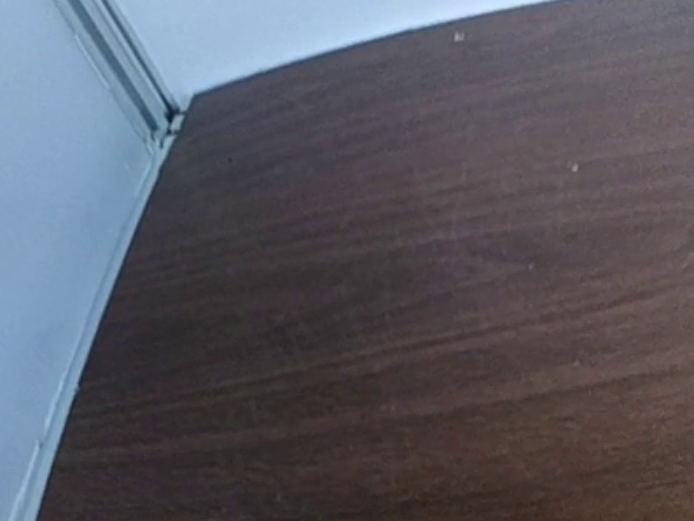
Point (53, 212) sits 12.6 in from the camera.
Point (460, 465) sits 6.7 in from the camera.
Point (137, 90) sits 17.6 in from the camera.
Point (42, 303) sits 11.4 in from the camera.
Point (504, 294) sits 8.3 in from the camera.
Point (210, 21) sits 16.9 in from the camera.
